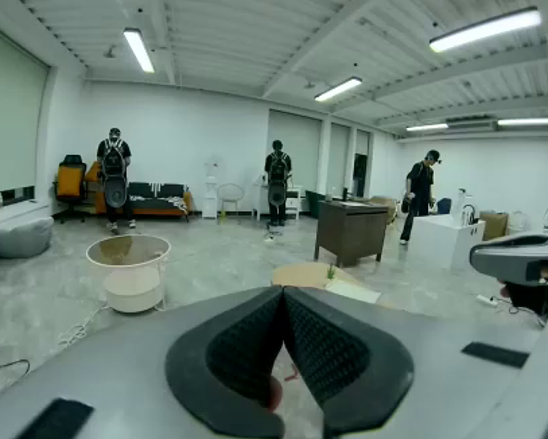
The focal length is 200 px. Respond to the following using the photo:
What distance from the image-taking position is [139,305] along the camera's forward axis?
1257 mm

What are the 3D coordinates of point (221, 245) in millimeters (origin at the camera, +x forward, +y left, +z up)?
(2775, 721, -370)

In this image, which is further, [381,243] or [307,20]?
[381,243]

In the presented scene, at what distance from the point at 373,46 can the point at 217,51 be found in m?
2.334

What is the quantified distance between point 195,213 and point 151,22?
11.266 ft

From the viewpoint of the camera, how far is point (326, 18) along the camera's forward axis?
1578 millimetres

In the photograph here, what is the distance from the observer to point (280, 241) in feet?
10.278

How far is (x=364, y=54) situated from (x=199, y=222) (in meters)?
3.922

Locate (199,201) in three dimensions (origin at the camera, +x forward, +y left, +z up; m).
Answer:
(4.109, 1.552, 0.359)

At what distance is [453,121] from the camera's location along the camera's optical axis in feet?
11.555

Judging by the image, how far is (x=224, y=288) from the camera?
1787 mm

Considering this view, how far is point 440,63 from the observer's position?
6.182 feet

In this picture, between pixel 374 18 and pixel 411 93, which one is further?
pixel 411 93

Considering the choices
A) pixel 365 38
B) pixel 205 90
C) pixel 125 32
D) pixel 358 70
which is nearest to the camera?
pixel 125 32

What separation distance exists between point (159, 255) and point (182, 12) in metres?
2.694

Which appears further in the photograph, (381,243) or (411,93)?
(411,93)

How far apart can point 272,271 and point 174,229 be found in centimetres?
194.4

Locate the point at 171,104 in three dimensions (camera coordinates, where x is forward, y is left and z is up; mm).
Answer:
(3476, 2121, 2293)

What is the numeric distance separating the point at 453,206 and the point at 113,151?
7.011 meters

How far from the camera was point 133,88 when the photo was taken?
310.3 centimetres

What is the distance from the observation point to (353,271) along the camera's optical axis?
228.5cm

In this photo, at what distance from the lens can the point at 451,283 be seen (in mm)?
1883

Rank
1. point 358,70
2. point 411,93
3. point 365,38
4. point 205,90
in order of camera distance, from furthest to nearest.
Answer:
1. point 205,90
2. point 411,93
3. point 358,70
4. point 365,38
